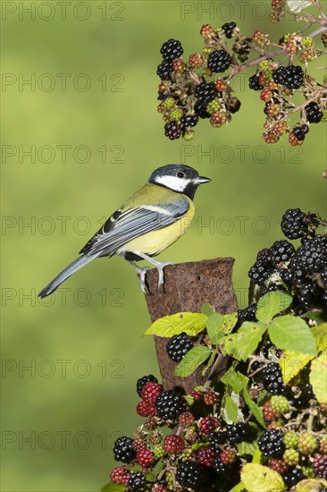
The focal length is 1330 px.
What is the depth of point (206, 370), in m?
0.916
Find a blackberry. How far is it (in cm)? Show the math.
Pixel: (273, 379)
Endpoints: (267, 365), (283, 395)
Span in the image = √((283 − 267)² + (395 − 365)²) = 34 px
True span ≈ 2.2 cm
Distance from the camera = focal length × true span / span in the image = 1330 × 2.2 / 34 = 86.1 cm
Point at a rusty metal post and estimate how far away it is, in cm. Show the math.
Pixel: (188, 299)
Endpoints: (163, 386), (205, 259)
Span in the image = √((205 − 163)² + (386 − 259)²) = 134 px
True span ≈ 9.3 cm
Distance from the camera = focal length × true span / span in the image = 1330 × 9.3 / 134 = 92.3 cm
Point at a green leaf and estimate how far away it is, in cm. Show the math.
Pixel: (178, 325)
Endpoints: (144, 333), (206, 320)
Span in the image = √((206 − 144)² + (333 − 320)²) = 63 px
True span ≈ 4.3 cm
Distance from the camera = focal length × true span / span in the image = 1330 × 4.3 / 63 = 90.8 cm
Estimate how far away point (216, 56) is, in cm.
90.2
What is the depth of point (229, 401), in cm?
87.0
